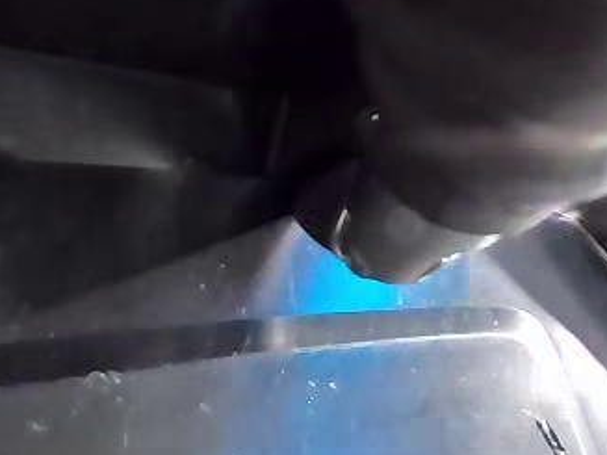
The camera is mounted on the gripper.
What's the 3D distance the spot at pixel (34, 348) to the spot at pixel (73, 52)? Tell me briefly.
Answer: ~0.053 metres
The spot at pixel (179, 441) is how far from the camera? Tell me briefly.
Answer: I'd estimate 0.104 metres.
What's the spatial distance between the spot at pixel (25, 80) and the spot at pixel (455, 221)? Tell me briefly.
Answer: That's roughly 0.076 metres.
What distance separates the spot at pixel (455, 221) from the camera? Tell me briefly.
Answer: Approximately 0.088 metres.
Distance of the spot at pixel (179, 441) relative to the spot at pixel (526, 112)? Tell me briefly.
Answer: Estimated: 0.082 metres.
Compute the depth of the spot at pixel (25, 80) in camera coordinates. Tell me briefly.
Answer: The depth is 0.095 metres.
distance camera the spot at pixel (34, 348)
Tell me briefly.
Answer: 0.096 metres, roughly.
